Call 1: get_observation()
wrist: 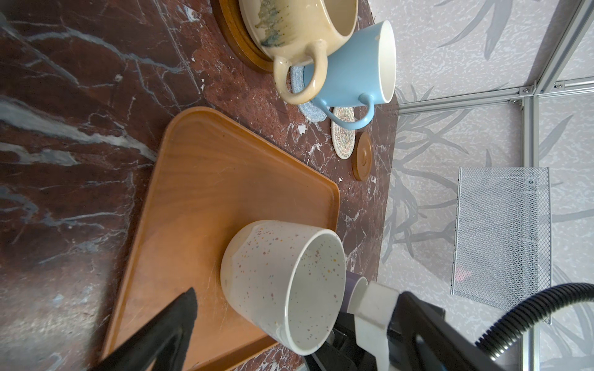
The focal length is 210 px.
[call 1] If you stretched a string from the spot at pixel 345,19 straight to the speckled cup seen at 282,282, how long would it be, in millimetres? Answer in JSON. {"answer_mm": 228}
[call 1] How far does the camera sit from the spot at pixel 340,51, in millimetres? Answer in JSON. {"answer_mm": 245}
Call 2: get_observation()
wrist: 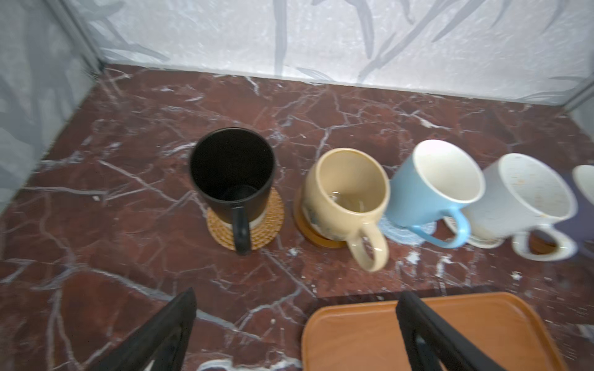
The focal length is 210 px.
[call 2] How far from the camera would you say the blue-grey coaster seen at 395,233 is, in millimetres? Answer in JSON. {"answer_mm": 312}
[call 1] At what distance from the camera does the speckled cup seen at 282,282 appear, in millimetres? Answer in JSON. {"answer_mm": 145}
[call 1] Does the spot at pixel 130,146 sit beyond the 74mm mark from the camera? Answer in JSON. {"answer": true}
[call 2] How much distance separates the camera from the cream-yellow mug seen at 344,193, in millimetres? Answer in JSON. {"answer_mm": 311}
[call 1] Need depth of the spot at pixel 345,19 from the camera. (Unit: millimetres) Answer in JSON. {"answer_mm": 202}
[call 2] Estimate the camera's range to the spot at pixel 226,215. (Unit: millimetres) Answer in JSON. {"answer_mm": 219}
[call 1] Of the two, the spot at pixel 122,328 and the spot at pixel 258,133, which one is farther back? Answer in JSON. {"answer": "spot at pixel 258,133"}
